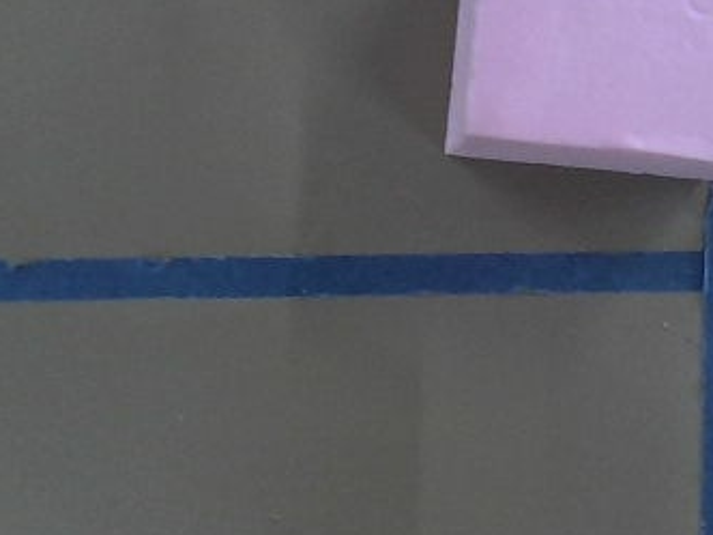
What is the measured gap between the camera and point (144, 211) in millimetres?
229

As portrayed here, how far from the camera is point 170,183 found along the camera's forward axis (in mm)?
228

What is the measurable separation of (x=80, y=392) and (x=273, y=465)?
0.05 metres

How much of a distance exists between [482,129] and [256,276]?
0.08 metres

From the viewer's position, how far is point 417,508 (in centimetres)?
23.2

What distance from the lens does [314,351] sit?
23.0 cm

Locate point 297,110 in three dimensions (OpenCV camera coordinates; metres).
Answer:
(-0.013, -0.035, 0.226)

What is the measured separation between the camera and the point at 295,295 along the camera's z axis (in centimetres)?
22.9

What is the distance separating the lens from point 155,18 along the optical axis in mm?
226

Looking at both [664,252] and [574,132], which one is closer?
[574,132]

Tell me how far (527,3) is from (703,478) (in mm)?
125

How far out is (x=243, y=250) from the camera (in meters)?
0.23

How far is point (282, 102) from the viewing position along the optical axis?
22.6cm

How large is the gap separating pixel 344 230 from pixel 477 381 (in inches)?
1.82

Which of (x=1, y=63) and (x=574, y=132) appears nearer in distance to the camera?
(x=574, y=132)

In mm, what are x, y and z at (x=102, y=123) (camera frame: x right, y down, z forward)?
(-56, -32, 228)

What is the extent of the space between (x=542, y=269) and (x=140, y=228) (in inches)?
3.60

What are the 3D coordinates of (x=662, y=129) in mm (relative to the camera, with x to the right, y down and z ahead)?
(53, -24, 168)

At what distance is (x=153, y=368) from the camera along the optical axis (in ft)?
0.76

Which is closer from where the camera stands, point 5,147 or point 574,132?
point 574,132

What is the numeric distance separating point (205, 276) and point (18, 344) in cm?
4.5
